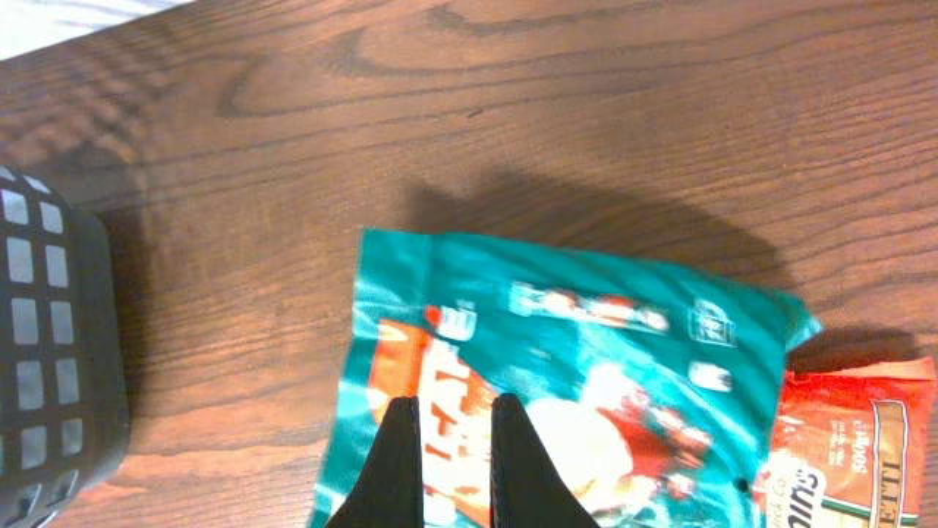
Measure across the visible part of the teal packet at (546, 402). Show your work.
True span ~ 20.1 cm
Endpoints: (345, 373), (770, 436)
Apparent span = sqrt((770 - 345)**2 + (436 - 373)**2) = 430 px
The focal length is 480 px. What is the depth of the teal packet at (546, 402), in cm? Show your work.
Distance from the camera = focal length * true span / apparent span = 480 * 20.1 / 430 = 22.4 cm
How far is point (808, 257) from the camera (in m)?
0.26
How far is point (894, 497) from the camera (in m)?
0.22
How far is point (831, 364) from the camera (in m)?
0.26
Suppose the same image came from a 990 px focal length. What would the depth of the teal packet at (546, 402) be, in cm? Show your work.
Distance from the camera = focal length * true span / apparent span = 990 * 20.1 / 430 = 46.3 cm
